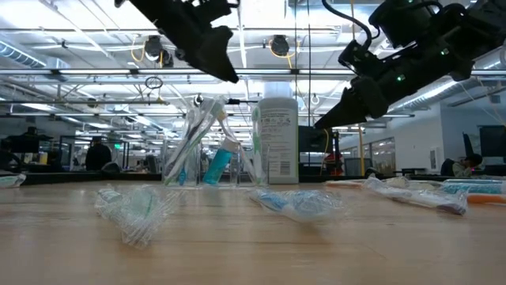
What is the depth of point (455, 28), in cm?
36.4
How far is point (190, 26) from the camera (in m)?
0.39
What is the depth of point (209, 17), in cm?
40.3
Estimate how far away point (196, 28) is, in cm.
39.9
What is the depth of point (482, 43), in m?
0.35
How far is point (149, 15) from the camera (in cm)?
37.7
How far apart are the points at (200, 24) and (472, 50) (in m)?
0.39
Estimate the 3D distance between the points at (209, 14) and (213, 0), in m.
0.02
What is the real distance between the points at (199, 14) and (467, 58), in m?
0.40
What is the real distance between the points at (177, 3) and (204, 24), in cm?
4.7
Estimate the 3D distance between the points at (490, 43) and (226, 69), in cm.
37.5
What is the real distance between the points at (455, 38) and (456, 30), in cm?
1.1
